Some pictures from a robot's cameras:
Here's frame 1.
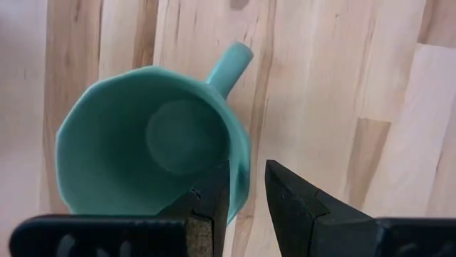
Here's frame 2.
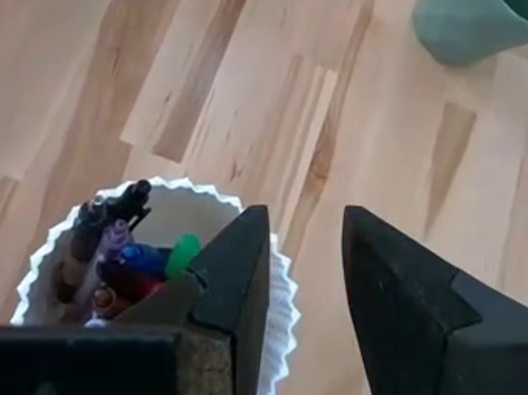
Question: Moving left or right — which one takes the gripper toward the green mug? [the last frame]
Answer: Right

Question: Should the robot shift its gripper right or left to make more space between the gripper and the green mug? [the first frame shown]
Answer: Right

